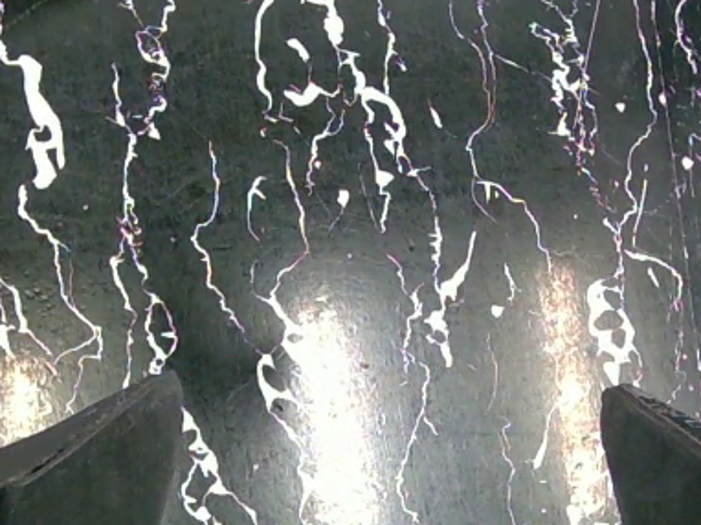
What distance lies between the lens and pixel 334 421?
0.315m

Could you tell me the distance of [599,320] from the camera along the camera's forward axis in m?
0.350

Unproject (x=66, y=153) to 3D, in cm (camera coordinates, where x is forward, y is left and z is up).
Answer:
(29.7, 11.3, 4.3)

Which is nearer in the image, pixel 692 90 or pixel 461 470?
pixel 461 470

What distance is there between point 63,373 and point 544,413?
0.709ft

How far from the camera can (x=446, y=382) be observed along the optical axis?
329mm

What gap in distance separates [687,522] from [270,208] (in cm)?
23.8

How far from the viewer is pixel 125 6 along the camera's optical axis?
0.307 meters

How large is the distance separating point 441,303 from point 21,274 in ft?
0.580

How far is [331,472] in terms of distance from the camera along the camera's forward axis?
313 millimetres

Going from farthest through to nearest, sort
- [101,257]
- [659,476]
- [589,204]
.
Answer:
[589,204]
[101,257]
[659,476]

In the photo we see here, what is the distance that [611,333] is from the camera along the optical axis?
1.154ft

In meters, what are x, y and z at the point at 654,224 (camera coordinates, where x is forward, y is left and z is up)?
(0.362, -0.158, 0.020)

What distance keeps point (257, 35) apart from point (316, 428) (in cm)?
17.3

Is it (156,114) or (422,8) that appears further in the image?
(422,8)

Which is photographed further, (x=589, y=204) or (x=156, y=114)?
(x=589, y=204)

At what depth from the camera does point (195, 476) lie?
0.983 ft

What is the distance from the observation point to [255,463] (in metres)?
0.306

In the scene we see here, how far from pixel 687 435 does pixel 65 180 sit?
0.852 ft

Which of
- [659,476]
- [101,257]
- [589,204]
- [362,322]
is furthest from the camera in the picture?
[589,204]

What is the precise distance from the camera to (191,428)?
301mm

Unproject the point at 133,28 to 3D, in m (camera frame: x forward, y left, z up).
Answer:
(0.307, 0.089, 0.096)

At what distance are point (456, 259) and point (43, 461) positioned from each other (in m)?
0.256
